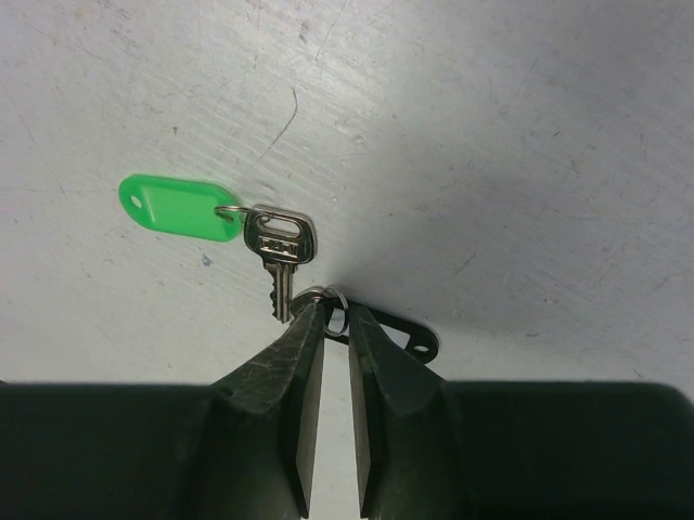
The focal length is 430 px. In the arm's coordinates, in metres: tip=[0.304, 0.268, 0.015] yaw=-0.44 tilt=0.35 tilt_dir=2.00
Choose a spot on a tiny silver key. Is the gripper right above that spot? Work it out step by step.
Tiny silver key: at (283, 249)
Going straight down, the gripper lands at: (342, 297)
Error right in the image ≈ -0.022 m
Error up in the image ≈ 0.018 m
Image right, in the arm's axes = (cos(yaw), sin(yaw)) = (cos(-0.44), sin(-0.44)) = (0.905, -0.426)
Image up, in the arm's axes = (-sin(yaw), cos(yaw)) = (0.426, 0.905)
Move = error right * image right + error up * image up = -0.022 * (0.905, -0.426) + 0.018 * (0.426, 0.905) = (-0.012, 0.026) m
Target = tip + move = (0.304, 0.268) + (-0.012, 0.026) = (0.292, 0.294) m
Distance to move = sqrt((-0.012)^2 + 0.026^2) = 0.029 m
Lined up (within 0.02 m)? 0.029 >= 0.02, so no
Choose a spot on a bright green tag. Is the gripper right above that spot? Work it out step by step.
Bright green tag: at (177, 206)
Going straight down, the gripper lands at: (342, 297)
Error right in the image ≈ -0.060 m
Error up in the image ≈ 0.029 m
Image right, in the arm's axes = (cos(yaw), sin(yaw)) = (cos(-0.44), sin(-0.44)) = (0.905, -0.426)
Image up, in the arm's axes = (-sin(yaw), cos(yaw)) = (0.426, 0.905)
Move = error right * image right + error up * image up = -0.060 * (0.905, -0.426) + 0.029 * (0.426, 0.905) = (-0.042, 0.052) m
Target = tip + move = (0.304, 0.268) + (-0.042, 0.052) = (0.262, 0.320) m
Distance to move = sqrt((-0.042)^2 + 0.052^2) = 0.067 m
Lined up (within 0.02 m)? 0.067 >= 0.02, so no
